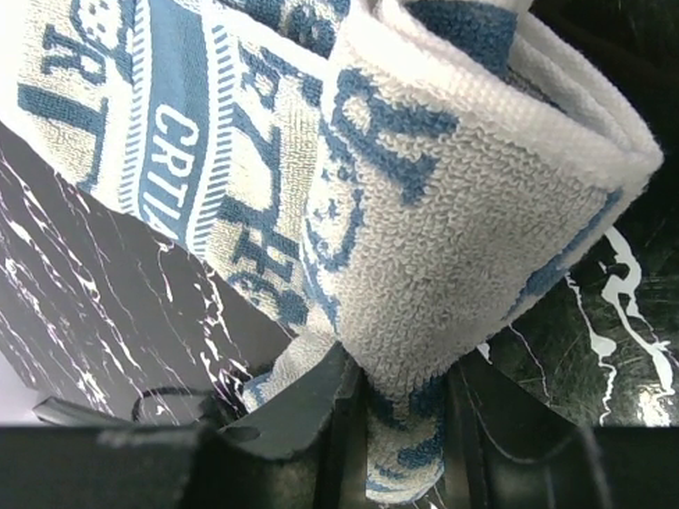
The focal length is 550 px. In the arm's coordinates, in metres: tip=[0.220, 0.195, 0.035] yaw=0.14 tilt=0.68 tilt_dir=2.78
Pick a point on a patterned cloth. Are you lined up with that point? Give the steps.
Patterned cloth: at (269, 98)
Where the gripper would land if it went straight down: (455, 286)
Error right in the image ~ -0.059 m
Error up in the image ~ 0.051 m
Image right, in the arm's axes = (cos(yaw), sin(yaw)) = (cos(0.14), sin(0.14)) = (0.990, 0.140)
Image up, in the arm's axes = (-sin(yaw), cos(yaw)) = (-0.140, 0.990)
Move = error right * image right + error up * image up = -0.059 * (0.990, 0.140) + 0.051 * (-0.140, 0.990) = (-0.066, 0.042) m
Target = tip + move = (0.220, 0.195) + (-0.066, 0.042) = (0.154, 0.237) m
Length of the move = sqrt((-0.066)**2 + 0.042**2) = 0.078 m
Lined up (within 0.02 m)? 0.078 >= 0.02, so no
